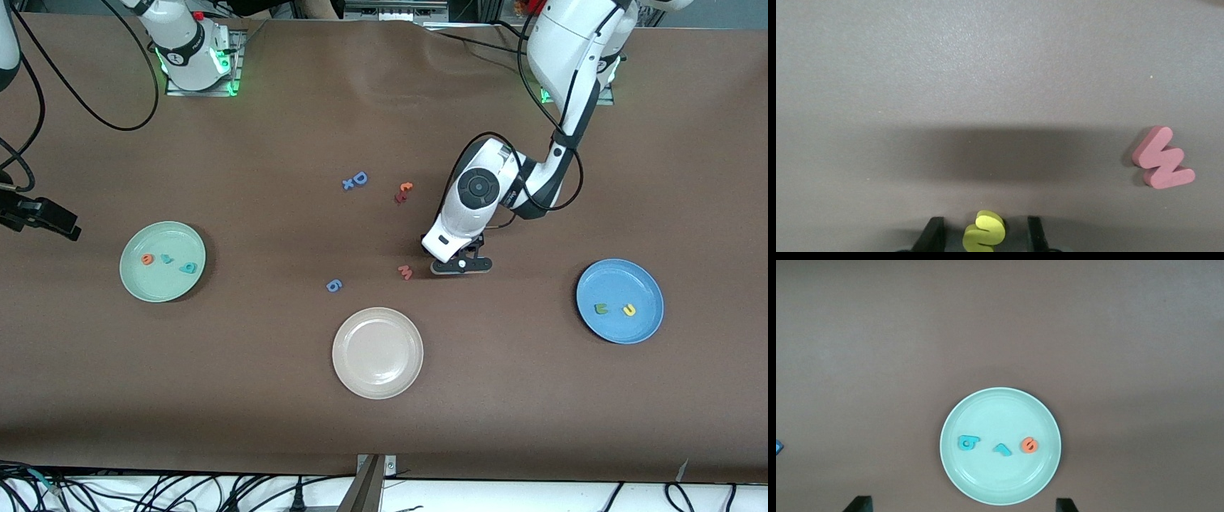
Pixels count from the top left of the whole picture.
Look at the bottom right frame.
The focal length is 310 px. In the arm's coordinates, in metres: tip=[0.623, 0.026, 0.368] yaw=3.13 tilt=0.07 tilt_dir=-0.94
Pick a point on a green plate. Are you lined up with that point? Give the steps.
Green plate: pixel (1000, 399)
Spot straight below the gripper: (988, 412)
Offset right in the picture ~ 0.021 m
Offset up in the picture ~ 0.022 m
Picture right, in the arm's axes = (cos(yaw), sin(yaw)) = (cos(3.13), sin(3.13)) = (-1.000, 0.012)
Picture up, in the arm's axes = (-sin(yaw), cos(yaw)) = (-0.012, -1.000)
Move = offset right * picture right + offset up * picture up = 0.021 * (-1.000, 0.012) + 0.022 * (-0.012, -1.000) = (-0.021, -0.022) m
Goal = tip + move = (0.623, 0.026) + (-0.021, -0.022) = (0.602, 0.004) m
Length of the move = sqrt((-0.021)**2 + (-0.022)**2) = 0.030 m
Lined up (within 0.02 m)? 0.030 >= 0.02, so no
